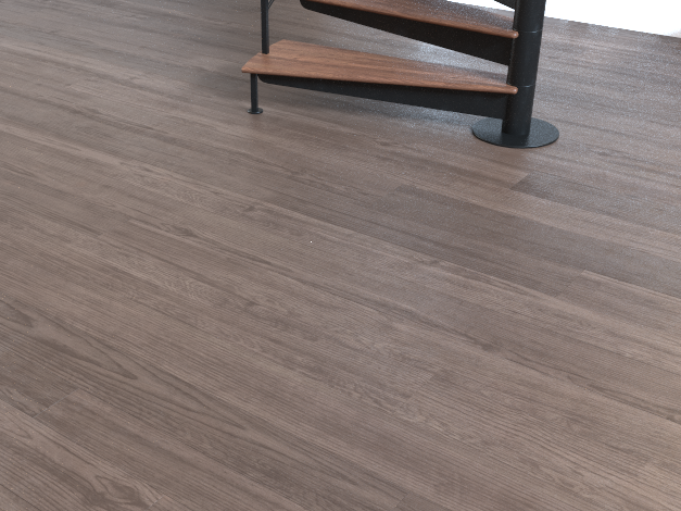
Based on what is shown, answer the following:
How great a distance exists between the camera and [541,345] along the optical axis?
232 centimetres

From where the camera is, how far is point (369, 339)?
2326mm

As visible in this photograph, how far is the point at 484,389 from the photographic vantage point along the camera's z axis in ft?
7.10

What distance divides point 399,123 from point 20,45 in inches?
77.3

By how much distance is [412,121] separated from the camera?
3594mm

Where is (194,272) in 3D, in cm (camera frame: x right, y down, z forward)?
(-40, 5, 260)

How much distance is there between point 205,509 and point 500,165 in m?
1.81

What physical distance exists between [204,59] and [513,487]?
2.85 metres

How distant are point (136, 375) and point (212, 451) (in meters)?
0.33

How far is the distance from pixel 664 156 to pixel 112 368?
2.05 meters

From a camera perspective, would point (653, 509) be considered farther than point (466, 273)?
No

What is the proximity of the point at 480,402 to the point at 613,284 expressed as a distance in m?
0.66

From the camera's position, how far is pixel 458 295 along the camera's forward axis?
8.26 feet

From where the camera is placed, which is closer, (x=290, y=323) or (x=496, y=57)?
(x=290, y=323)

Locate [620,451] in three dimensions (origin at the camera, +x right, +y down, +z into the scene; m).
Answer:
(0.57, 0.40, 1.99)

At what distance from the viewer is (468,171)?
10.5 feet

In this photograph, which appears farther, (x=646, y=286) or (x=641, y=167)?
(x=641, y=167)

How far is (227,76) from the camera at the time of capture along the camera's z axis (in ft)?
13.2

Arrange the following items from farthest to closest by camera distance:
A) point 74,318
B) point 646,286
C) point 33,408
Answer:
point 646,286
point 74,318
point 33,408

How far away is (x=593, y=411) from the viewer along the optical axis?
2105mm

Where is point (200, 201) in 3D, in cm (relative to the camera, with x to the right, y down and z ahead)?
(-44, -17, 298)

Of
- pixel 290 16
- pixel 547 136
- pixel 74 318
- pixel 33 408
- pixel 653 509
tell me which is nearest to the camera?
pixel 653 509

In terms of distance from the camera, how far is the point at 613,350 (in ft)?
7.58
